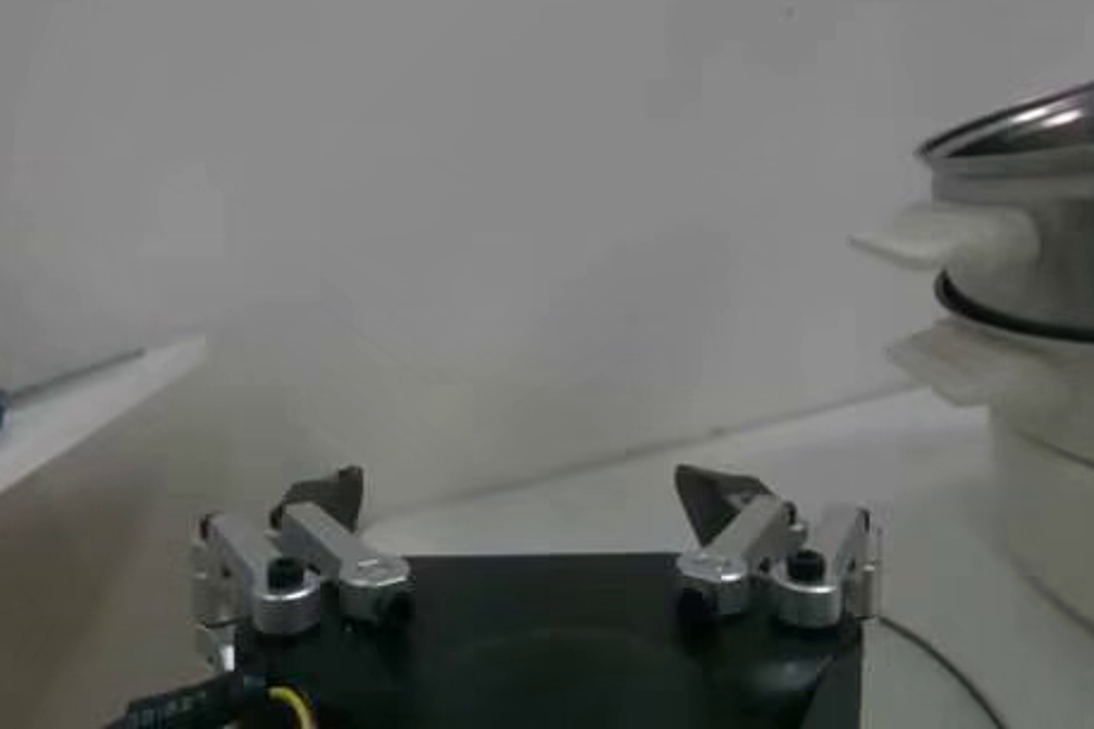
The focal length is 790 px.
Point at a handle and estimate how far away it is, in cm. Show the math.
Pixel: (942, 235)
Opposite edges: (863, 233), (1037, 241)
Apparent size = sqrt((1037 - 863)**2 + (241 - 233)**2) = 174 px
True size ~ 7.0 cm
Depth = focal length * true size / apparent size = 790 * 7.0 / 174 = 31.8 cm
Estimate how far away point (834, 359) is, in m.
0.654
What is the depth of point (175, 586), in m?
0.743
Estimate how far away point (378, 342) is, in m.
0.682
